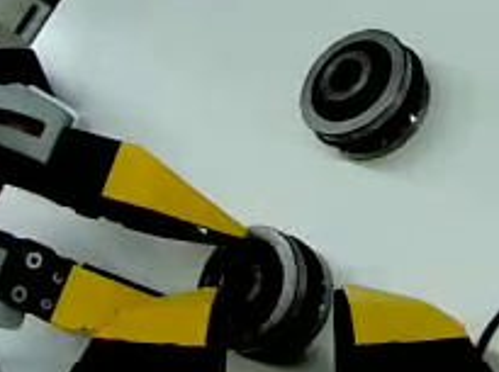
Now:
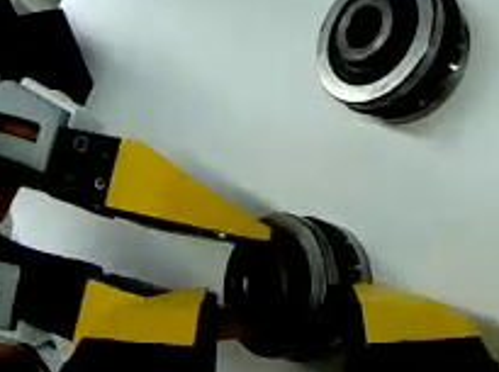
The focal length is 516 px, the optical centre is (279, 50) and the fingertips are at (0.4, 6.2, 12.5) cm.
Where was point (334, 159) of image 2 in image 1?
[303, 185]
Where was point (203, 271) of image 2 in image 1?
[179, 271]
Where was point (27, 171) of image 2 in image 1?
[28, 162]
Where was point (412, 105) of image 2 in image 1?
[376, 144]
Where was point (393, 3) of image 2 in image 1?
[372, 59]
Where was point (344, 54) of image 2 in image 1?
[326, 95]
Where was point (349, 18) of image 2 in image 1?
[334, 66]
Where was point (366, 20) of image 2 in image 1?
[348, 70]
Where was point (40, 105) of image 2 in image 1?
[46, 106]
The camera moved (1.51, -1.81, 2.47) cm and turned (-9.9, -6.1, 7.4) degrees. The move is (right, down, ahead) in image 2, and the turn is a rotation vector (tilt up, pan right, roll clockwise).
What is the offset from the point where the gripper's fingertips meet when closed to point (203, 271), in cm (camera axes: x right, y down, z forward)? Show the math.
Same point in image 1: (179, 271)
Lens distortion: too large to triangulate
Depth ≈ 18.1 cm
Right of the camera ≈ -2.9 cm
Down from the camera ≈ 8.3 cm
From the fingertips = (right, down, depth) - fingertips = (-2.9, 8.3, 18.1) - (0.4, 6.2, 12.5) = (-3.3, 2.1, 5.6) cm
Between the fingers? no
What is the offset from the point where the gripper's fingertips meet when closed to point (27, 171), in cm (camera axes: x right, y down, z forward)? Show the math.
Same point in image 1: (28, 162)
Lens distortion: significant, but it mostly cancels in the depth
Without the rotation = (28, 162) rotated by (9.9, 6.1, -7.4) degrees = (108, 94)
Shift in x = 108 - 27 = 81 px
Pixels from centre = 108 - 279 = -171 px
Depth = (focal length × move right - pixels from centre × move ahead) / shift = (516 × 1.51 - (-171) × 2.47) / 81 = (779.16 - (-422.37)) / 81 = 1201.53 / 81 = 14.8 cm
Right of the camera ≈ -8.0 cm
Down from the camera ≈ 3.9 cm
From the fingertips = (right, down, depth) - fingertips = (-8.0, 3.9, 14.8) - (0.4, 6.2, 12.5) = (-8.4, -2.3, 2.3) cm
Between the fingers? no
